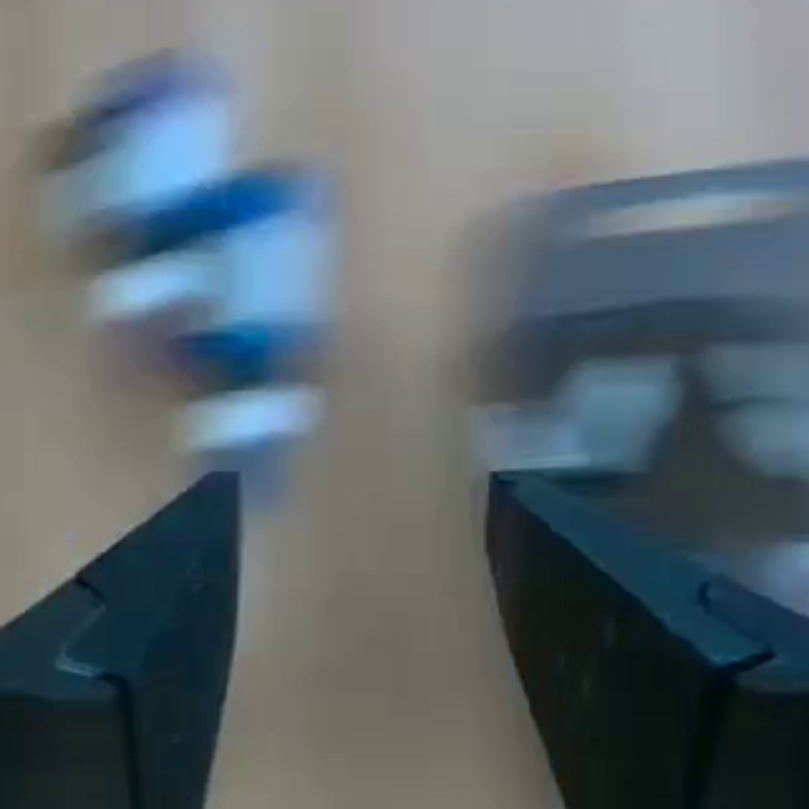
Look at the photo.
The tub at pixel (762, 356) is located 24.5 centimetres from the end effector's fingertips.
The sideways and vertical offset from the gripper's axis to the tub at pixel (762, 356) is 15.5 centimetres to the right and 4.1 centimetres down.
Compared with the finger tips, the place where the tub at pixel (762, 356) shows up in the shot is higher.
